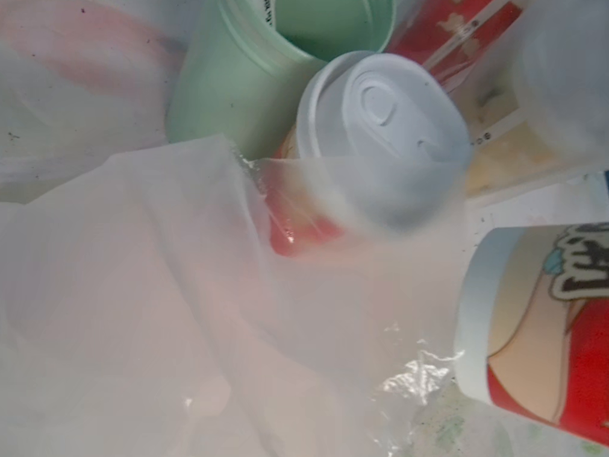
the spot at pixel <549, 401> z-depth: 6in.
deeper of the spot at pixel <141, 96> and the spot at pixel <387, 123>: The spot at pixel <141, 96>.
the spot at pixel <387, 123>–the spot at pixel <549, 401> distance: 5in.
